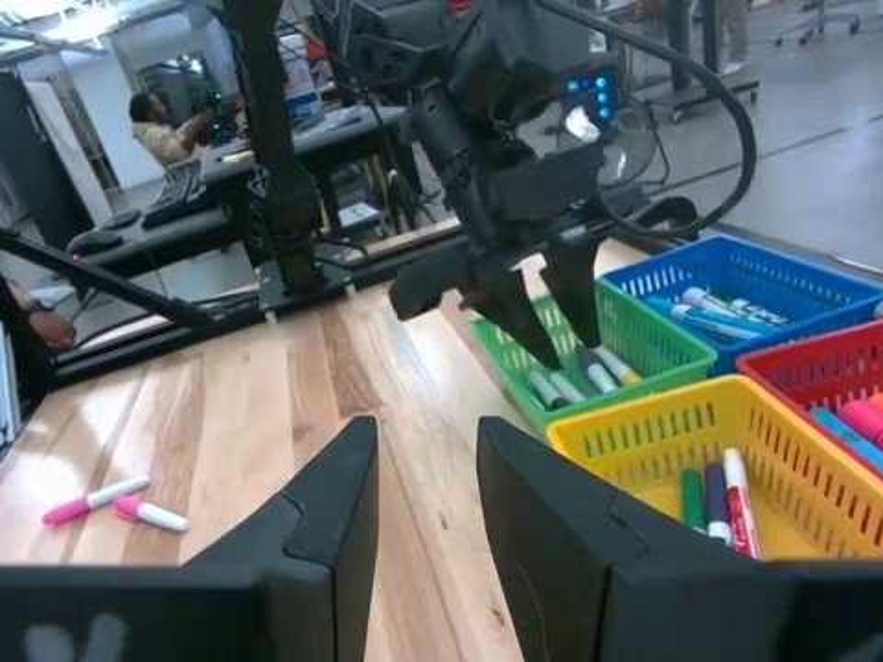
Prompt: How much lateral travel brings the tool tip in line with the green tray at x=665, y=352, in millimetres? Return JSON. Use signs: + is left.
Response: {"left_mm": -182}

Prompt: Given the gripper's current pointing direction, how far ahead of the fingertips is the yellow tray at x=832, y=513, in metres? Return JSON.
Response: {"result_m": 0.127}

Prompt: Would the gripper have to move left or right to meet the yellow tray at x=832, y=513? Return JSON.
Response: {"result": "right"}

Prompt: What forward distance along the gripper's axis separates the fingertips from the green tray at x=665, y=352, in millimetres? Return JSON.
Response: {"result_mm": 263}

